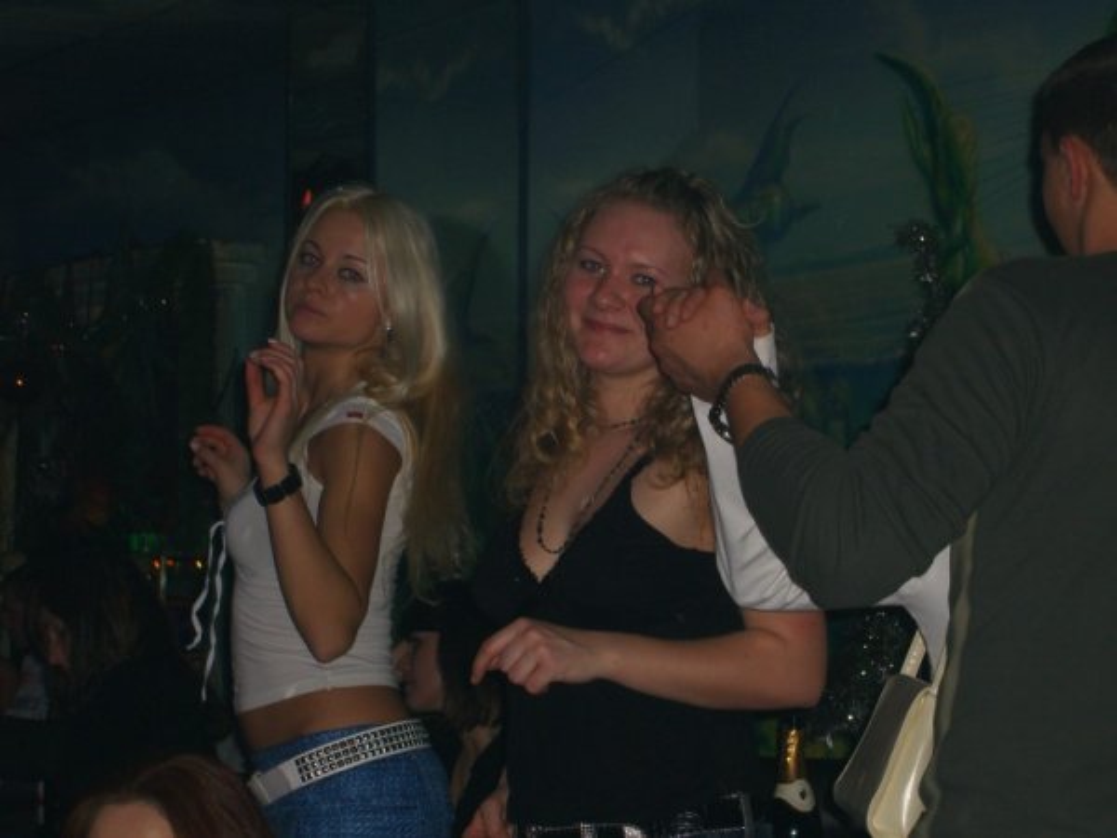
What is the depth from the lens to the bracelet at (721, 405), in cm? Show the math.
Edges: (762, 363), (714, 432)
Actual span parallel to the image plane ≈ 7.8 cm
Span in pixels = √((762 - 714)² + (432 - 363)²) = 84 px
Focal length ≈ 3050 px
Distance = focal length · actual span / span in pixels = 3050 · 7.8 / 84 = 283.2 cm
